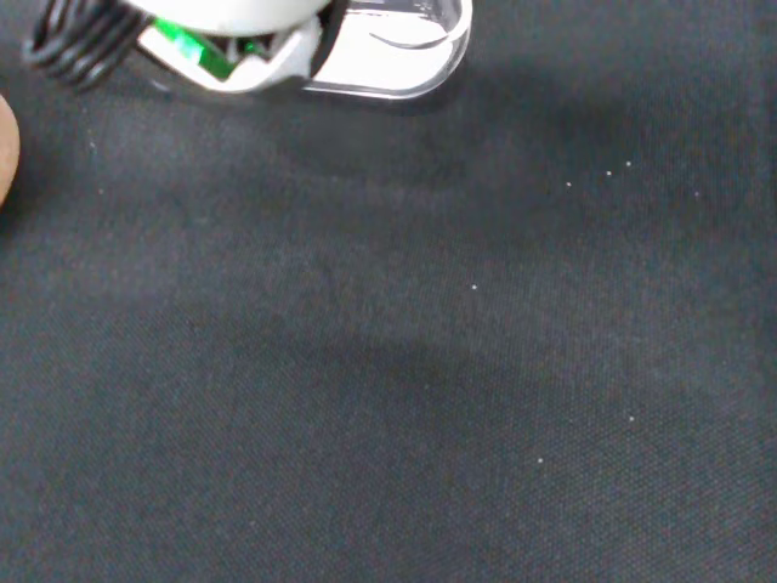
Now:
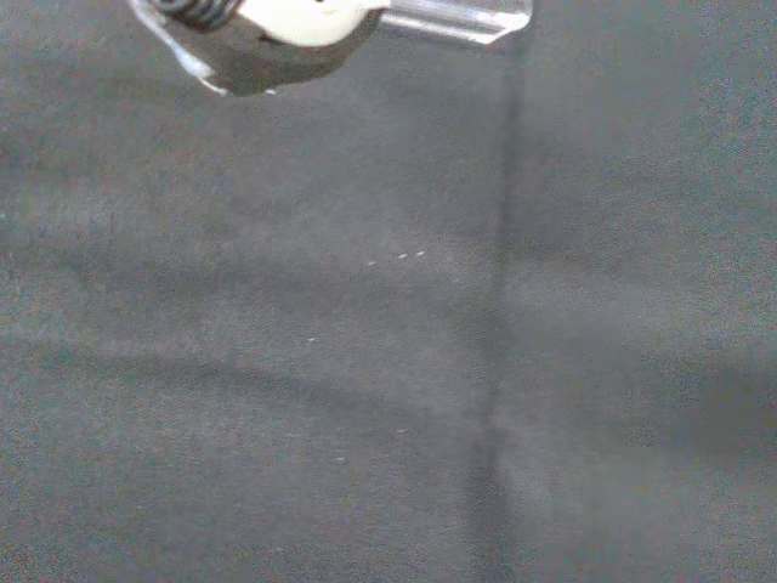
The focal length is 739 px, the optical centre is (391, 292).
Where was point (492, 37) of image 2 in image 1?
out of view
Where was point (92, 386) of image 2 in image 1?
[195, 355]
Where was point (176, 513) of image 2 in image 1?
[303, 532]
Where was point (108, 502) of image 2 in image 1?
[213, 514]
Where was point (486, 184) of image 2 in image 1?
[738, 45]
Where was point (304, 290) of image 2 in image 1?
[472, 214]
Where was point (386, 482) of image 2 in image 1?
[615, 493]
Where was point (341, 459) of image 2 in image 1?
[541, 456]
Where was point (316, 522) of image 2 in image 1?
[507, 554]
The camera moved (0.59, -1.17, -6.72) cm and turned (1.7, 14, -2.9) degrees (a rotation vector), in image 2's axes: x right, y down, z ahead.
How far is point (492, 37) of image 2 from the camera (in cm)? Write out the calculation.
Match in image 1: out of view, so can't triangulate
Depth ≈ 30.1 cm
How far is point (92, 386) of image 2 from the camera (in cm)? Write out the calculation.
Match in image 1: (195, 355)
Lens distortion: small
Without the rotation = (195, 355) rotated by (-1.7, -14, 2.9) degrees = (-21, 369)
Shift in x = -21 - 92 = -113 px
Pixels from centre = -21 - 391 = -412 px
Depth = (focal length · move right - pixels from centre · move ahead) / shift = (739 · 0.59 - (-412) · (-6.72)) / (-113) = (436.01 - 2768.64) / (-113) = -2332.63 / (-113) = 20.6 cm
